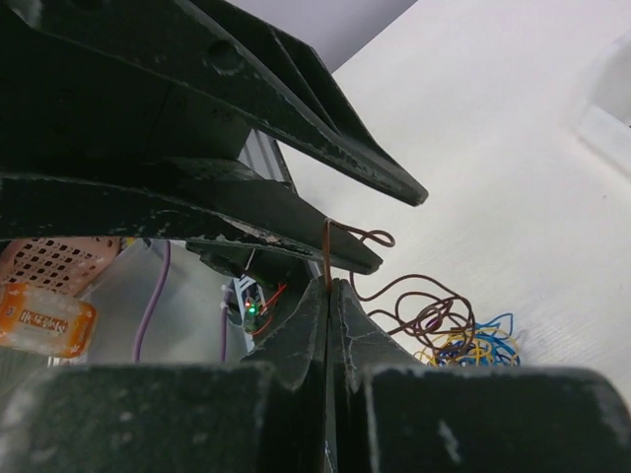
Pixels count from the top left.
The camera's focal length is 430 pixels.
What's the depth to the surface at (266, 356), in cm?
7.9 cm

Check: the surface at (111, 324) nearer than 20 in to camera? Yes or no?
no

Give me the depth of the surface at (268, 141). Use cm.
70.8 cm

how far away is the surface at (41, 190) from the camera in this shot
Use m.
0.113 m

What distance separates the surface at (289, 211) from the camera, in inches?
6.4 in

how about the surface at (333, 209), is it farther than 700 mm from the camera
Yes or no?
no

